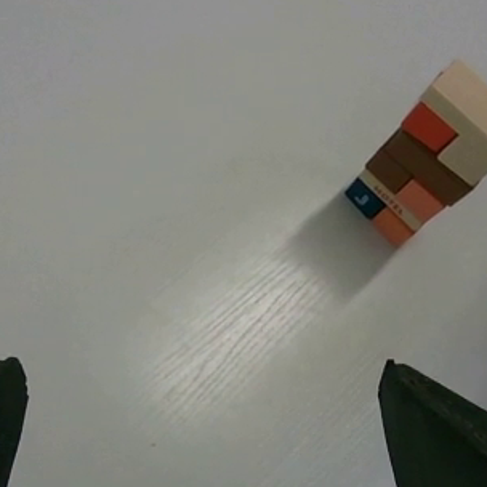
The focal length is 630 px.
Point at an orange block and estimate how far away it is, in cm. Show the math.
Pixel: (423, 124)
Opposite edges: (410, 113), (447, 145)
Span in pixels = √((447 - 410)² + (145 - 113)²) = 49 px
True span ≈ 3.0 cm
Distance from the camera = focal length × true span / span in pixels = 630 × 3.0 / 49 = 38.6 cm
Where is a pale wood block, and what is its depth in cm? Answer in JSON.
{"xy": [458, 95], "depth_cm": 36.2}
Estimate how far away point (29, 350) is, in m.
0.427
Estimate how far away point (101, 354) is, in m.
0.435
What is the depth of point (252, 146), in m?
0.498
